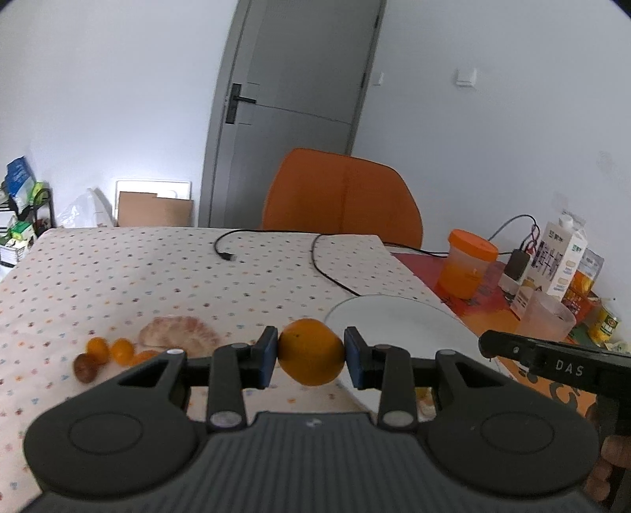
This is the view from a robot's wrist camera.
what is distance of the spot at x=540, y=312 to the camera
Options: 465 millimeters | 311 millimeters | 209 millimeters | 693 millimeters
311 millimeters
How far back from the lens is the spot at x=116, y=225?
Options: 1423 millimeters | 5067 millimeters | 2685 millimeters | 9560 millimeters
1423 millimeters
Please tell me the depth of the spot at x=424, y=23 as seen from the camera.
Options: 1063 millimeters | 496 millimeters | 232 millimeters
1063 millimeters
Give me the depth of the spot at x=252, y=244.
Options: 512 millimeters | 852 millimeters
512 millimeters
What's the distance from my viewpoint to the spot at x=372, y=296?
Options: 635 millimeters | 203 millimeters | 359 millimeters
359 millimeters
What's the as-the-crow-flies distance from the spot at x=252, y=244 to the spot at x=372, y=296?
Options: 499 millimeters | 248 millimeters
248 millimeters
